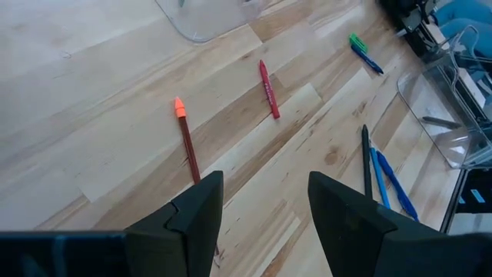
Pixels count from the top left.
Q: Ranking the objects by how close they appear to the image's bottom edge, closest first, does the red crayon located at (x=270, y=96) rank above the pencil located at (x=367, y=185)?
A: No.
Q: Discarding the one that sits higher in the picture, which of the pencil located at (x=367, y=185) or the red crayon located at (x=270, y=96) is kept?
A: The pencil.
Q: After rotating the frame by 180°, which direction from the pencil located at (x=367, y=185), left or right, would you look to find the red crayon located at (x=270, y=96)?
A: Right.
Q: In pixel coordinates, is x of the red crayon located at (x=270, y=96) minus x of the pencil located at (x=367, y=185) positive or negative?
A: Negative.
